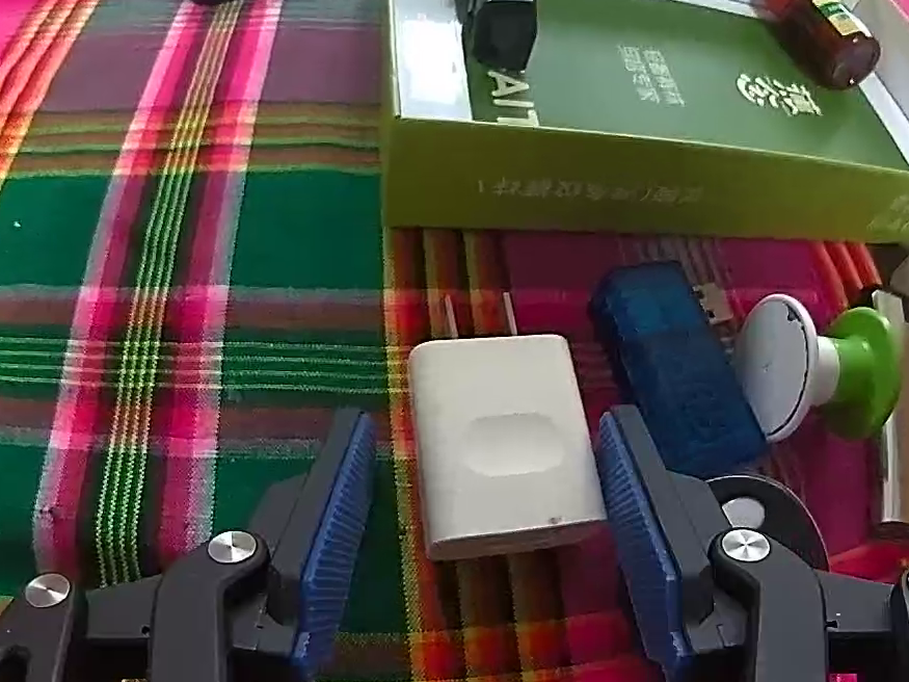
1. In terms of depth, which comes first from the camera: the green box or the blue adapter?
blue adapter
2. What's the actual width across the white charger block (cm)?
3.1
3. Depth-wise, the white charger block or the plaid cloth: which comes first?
white charger block
